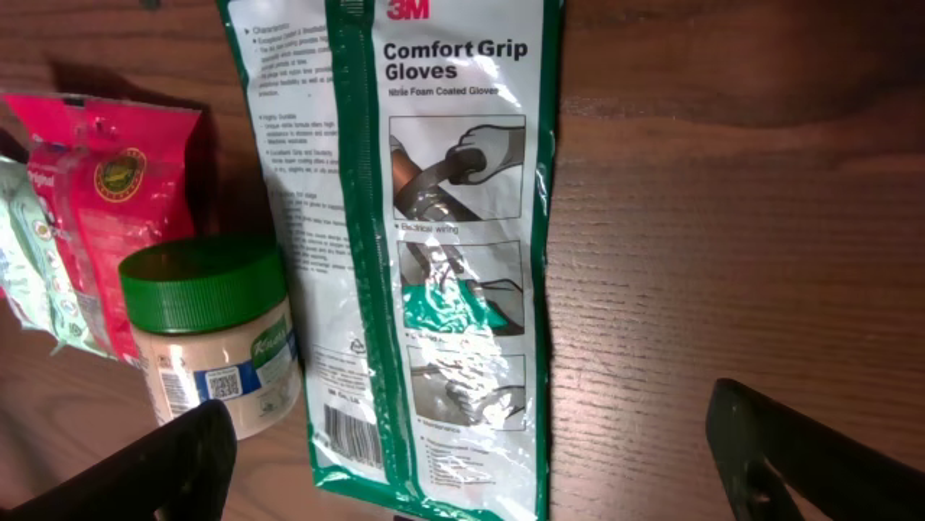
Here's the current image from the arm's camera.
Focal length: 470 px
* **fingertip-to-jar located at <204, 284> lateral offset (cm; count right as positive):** -10.1
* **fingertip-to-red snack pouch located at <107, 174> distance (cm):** 22.6
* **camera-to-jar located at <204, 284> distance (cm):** 18.6
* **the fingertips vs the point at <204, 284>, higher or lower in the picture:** lower
